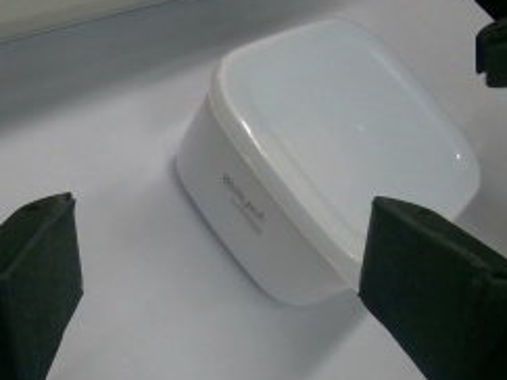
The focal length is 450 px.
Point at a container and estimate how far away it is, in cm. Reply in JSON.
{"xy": [320, 134], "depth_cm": 18.6}
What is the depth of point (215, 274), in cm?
21.3
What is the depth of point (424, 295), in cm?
8.7
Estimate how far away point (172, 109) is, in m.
0.248
